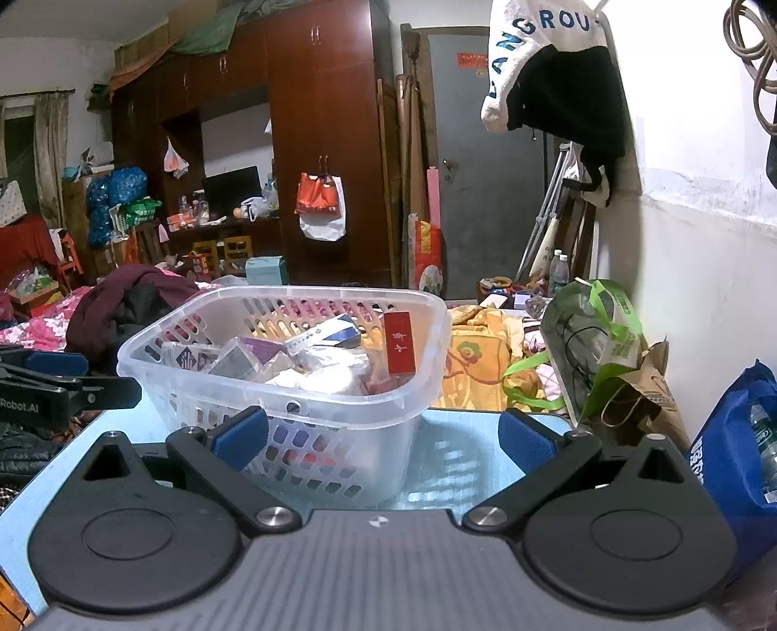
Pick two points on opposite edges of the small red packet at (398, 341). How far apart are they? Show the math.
Physical size ≈ 5.6 cm
Edges: (396, 311), (402, 374)
Size in the image = √((402 - 396)² + (374 - 311)²) = 63 px
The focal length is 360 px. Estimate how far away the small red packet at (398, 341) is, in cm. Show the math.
Distance = focal length · physical size / size in the image = 360 · 5.6 / 63 = 32.0 cm
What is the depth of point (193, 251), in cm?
261.7
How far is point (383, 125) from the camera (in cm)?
209.0
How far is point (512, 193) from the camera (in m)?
2.355
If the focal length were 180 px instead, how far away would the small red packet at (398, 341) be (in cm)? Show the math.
Distance = focal length · physical size / size in the image = 180 · 5.6 / 63 = 16.0 cm
